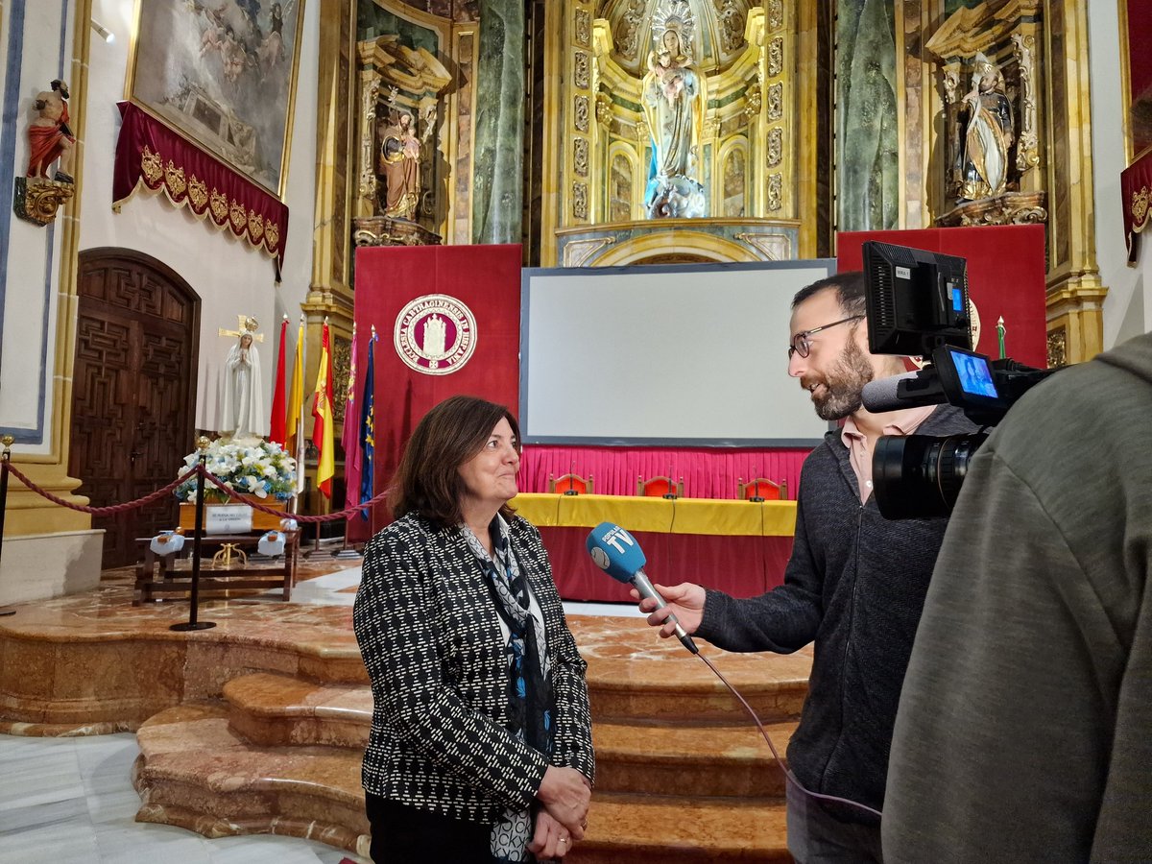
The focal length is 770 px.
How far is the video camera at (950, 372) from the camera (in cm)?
75.9
